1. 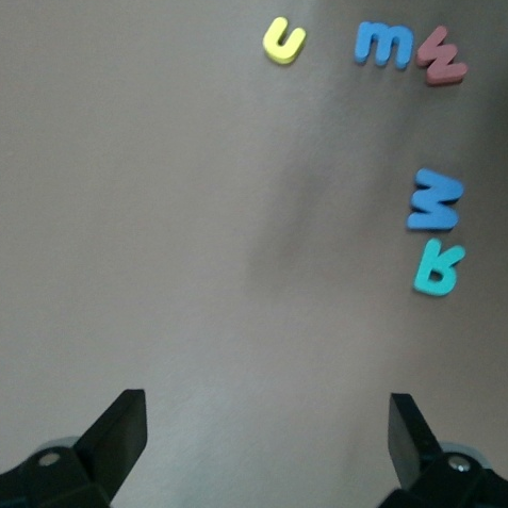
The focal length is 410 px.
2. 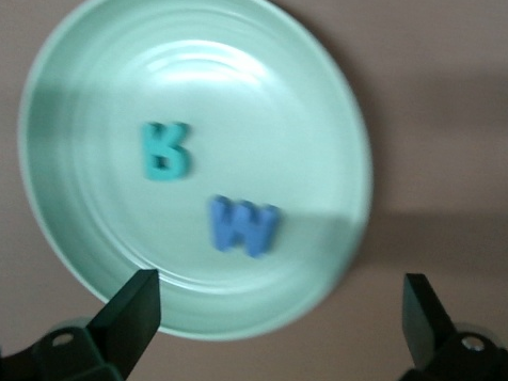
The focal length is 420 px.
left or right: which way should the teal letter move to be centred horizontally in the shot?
right
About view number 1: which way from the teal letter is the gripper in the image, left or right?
left
